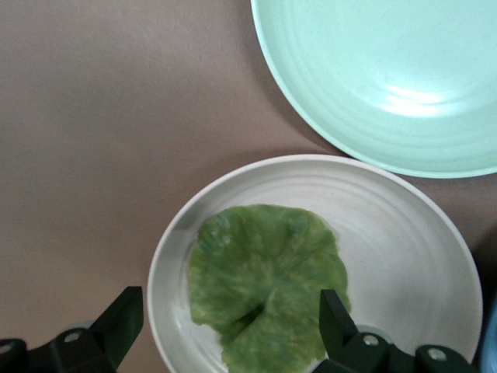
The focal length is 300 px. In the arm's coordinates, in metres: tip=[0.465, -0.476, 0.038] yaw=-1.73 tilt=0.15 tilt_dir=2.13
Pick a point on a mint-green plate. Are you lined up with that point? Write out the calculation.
Mint-green plate: at (392, 79)
Spot straight below the gripper: (239, 278)
Gap right in the picture ≈ 0.087 m
Gap up in the picture ≈ 0.119 m
Picture right, in the arm's axes = (cos(yaw), sin(yaw)) = (cos(-1.73), sin(-1.73)) = (-0.159, -0.987)
Picture up, in the arm's axes = (-sin(yaw), cos(yaw)) = (0.987, -0.159)
Move = gap right × picture right + gap up × picture up = 0.087 × (-0.159, -0.987) + 0.119 × (0.987, -0.159) = (0.104, -0.105) m
Target = tip + move = (0.465, -0.476) + (0.104, -0.105) = (0.569, -0.581) m
Distance to move = √(0.104² + (-0.105)²) = 0.148 m
Lined up (within 0.02 m)? 0.148 ≥ 0.02, so no
